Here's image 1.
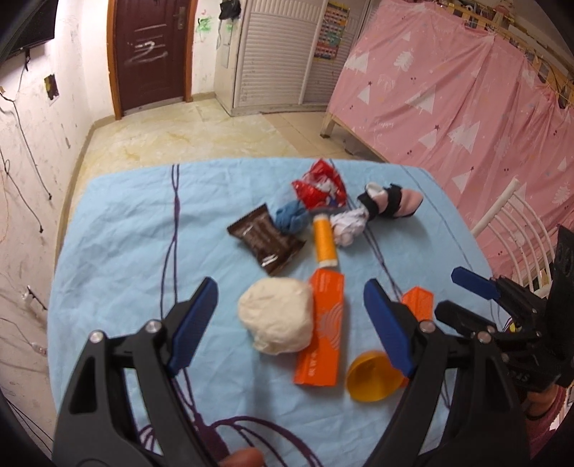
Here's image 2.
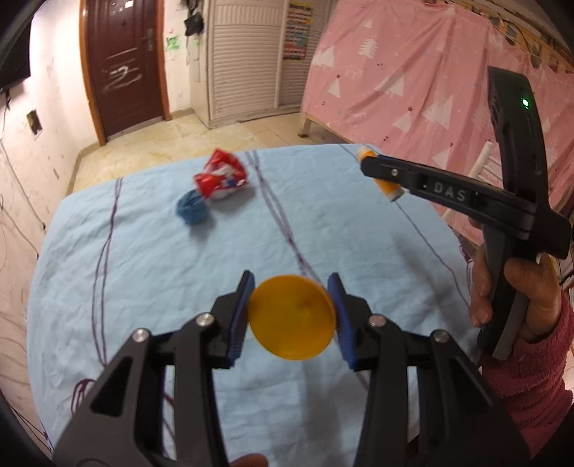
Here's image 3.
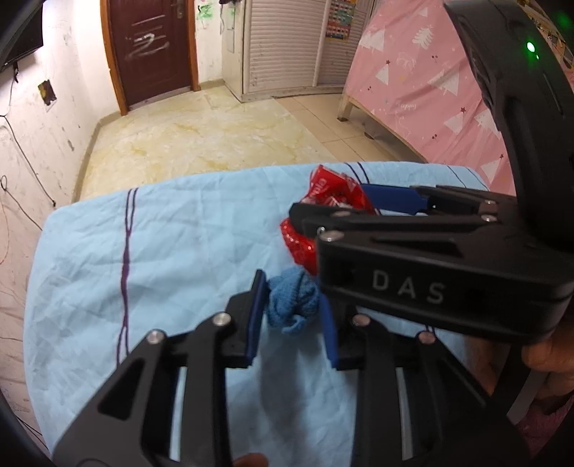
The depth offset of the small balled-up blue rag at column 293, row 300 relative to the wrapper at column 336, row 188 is -39 millimetres.
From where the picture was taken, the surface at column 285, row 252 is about 145 millimetres away.
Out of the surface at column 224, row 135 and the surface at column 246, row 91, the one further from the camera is the surface at column 246, row 91.
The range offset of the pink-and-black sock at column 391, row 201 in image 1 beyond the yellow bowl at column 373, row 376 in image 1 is 107 millimetres.
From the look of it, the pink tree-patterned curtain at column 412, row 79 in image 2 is 991 millimetres from the camera.
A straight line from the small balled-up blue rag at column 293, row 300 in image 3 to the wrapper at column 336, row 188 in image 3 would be 76 millimetres long.
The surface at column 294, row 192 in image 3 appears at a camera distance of 173 millimetres.
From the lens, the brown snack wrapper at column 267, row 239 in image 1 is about 192 millimetres away.
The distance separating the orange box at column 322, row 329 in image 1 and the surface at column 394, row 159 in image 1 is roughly 1522 millimetres.
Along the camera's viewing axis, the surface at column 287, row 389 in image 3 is 97 millimetres out.
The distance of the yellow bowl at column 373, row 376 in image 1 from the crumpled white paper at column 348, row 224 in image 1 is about 141 millimetres.
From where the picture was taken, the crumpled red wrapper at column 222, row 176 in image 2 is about 231 millimetres away.
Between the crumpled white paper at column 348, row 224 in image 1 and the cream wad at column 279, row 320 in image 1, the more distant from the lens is the crumpled white paper.
